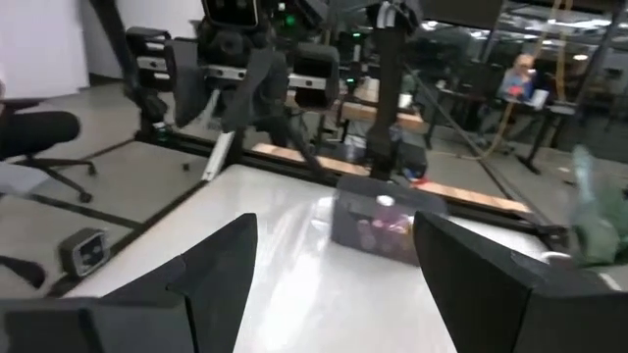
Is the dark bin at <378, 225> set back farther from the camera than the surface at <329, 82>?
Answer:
Yes
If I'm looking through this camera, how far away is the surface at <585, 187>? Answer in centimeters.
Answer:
42 centimeters
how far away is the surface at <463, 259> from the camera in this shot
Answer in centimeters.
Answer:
8 centimeters
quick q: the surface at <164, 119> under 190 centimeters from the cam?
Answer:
Yes
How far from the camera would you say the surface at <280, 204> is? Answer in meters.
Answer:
0.68 meters
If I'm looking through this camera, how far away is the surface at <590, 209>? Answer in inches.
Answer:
16 inches
